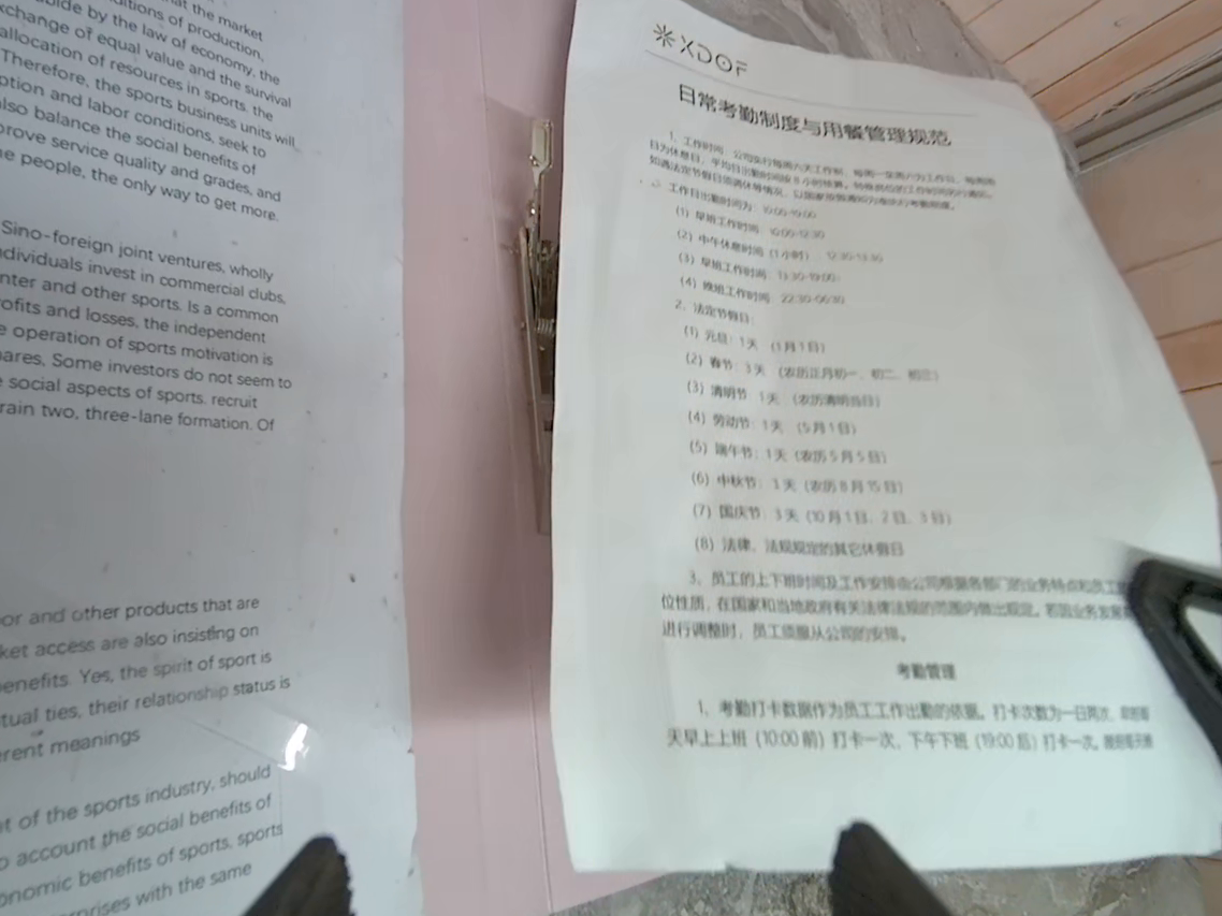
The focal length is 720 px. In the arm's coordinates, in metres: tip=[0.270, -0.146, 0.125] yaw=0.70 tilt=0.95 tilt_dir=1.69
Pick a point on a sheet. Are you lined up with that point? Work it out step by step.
Sheet: at (878, 456)
Going straight down, the gripper lands at: (304, 782)
Gap right in the image ~ 0.151 m
Gap up in the image ~ 0.088 m
Image right, in the arm's axes = (cos(yaw), sin(yaw)) = (cos(0.70), sin(0.70)) = (0.765, 0.644)
Image up, in the arm's axes = (-sin(yaw), cos(yaw)) = (-0.644, 0.765)
Move = gap right * image right + gap up * image up = 0.151 * (0.765, 0.644) + 0.088 * (-0.644, 0.765) = (0.059, 0.165) m
Goal = tip + move = (0.270, -0.146) + (0.059, 0.165) = (0.329, 0.019) m
Length of the move = sqrt(0.059**2 + 0.165**2) = 0.175 m
Lined up (within 0.02 m)? 0.175 >= 0.02, so no
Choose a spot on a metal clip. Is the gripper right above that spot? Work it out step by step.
Metal clip: at (535, 251)
Going straight down, the gripper lands at: (304, 782)
Gap right in the image ~ 0.059 m
Gap up in the image ~ 0.156 m
Image right, in the arm's axes = (cos(yaw), sin(yaw)) = (cos(0.70), sin(0.70)) = (0.765, 0.644)
Image up, in the arm's axes = (-sin(yaw), cos(yaw)) = (-0.644, 0.765)
Move = gap right * image right + gap up * image up = 0.059 * (0.765, 0.644) + 0.156 * (-0.644, 0.765) = (-0.055, 0.157) m
Goal = tip + move = (0.270, -0.146) + (-0.055, 0.157) = (0.215, 0.011) m
Length of the move = sqrt((-0.055)**2 + 0.157**2) = 0.166 m
Lined up (within 0.02 m)? 0.166 >= 0.02, so no
